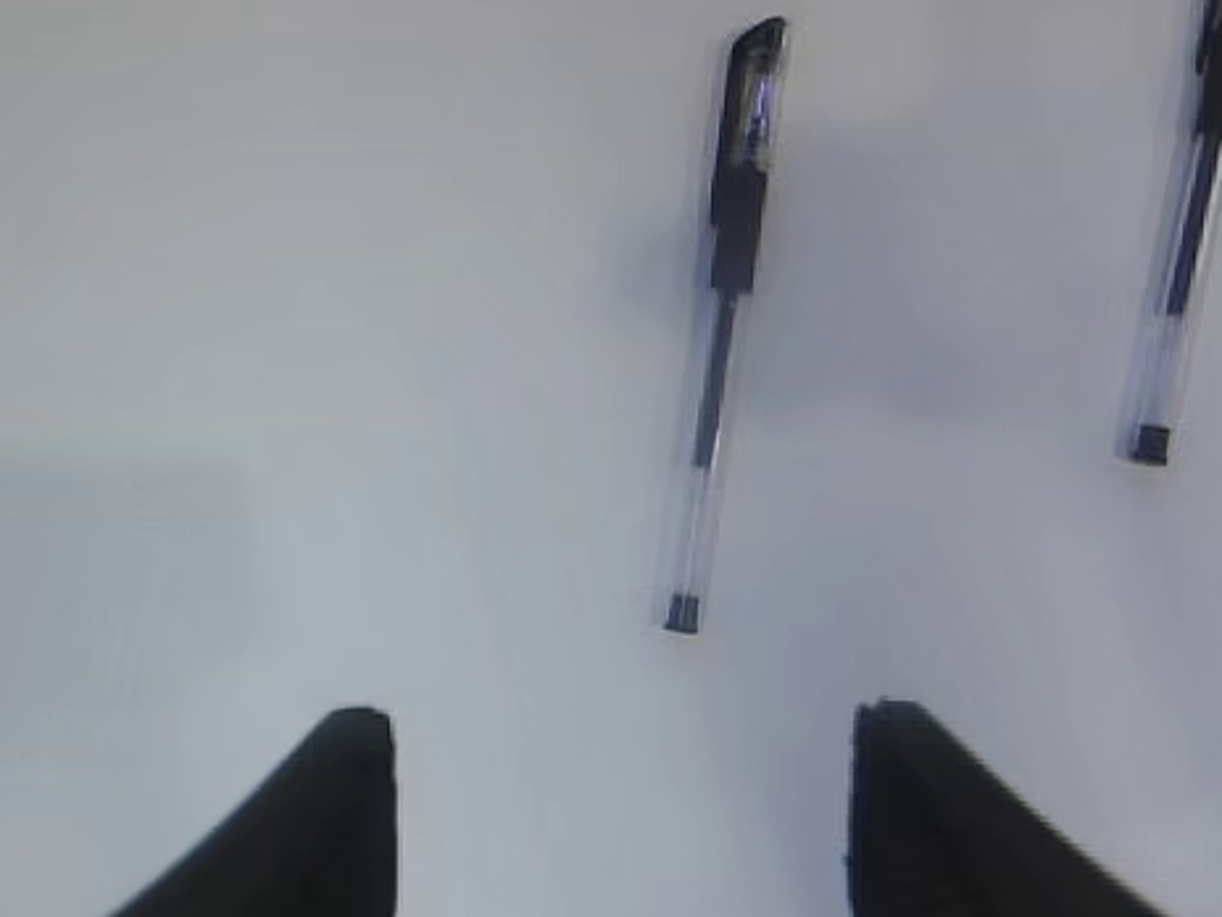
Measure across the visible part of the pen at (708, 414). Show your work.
Physical size ≈ 15.0 cm
Opposite edges: (679, 630), (761, 22)
Apparent size = √((761 - 679)² + (630 - 22)²) = 614 px
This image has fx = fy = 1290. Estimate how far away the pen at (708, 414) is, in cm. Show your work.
Distance = focal length × physical size / apparent size = 1290 × 15.0 / 614 = 31.5 cm
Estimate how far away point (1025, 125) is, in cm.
32.4
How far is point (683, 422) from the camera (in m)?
0.31
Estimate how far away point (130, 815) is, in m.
0.30
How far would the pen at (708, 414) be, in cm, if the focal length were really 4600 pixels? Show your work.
Distance = focal length × physical size / apparent size = 4600 × 15.0 / 614 = 112.4 cm
